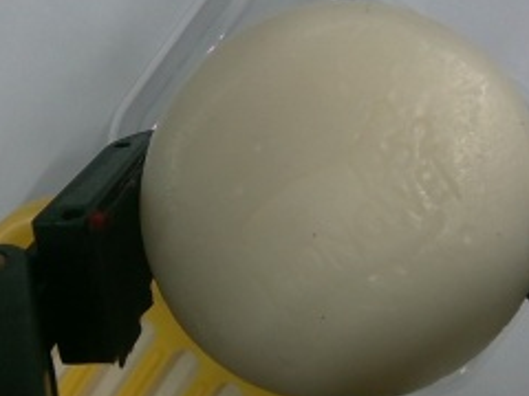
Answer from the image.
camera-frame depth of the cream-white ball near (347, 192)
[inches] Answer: The camera is 2.7in from the cream-white ball near (347, 192).
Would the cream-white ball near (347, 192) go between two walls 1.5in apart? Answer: No.
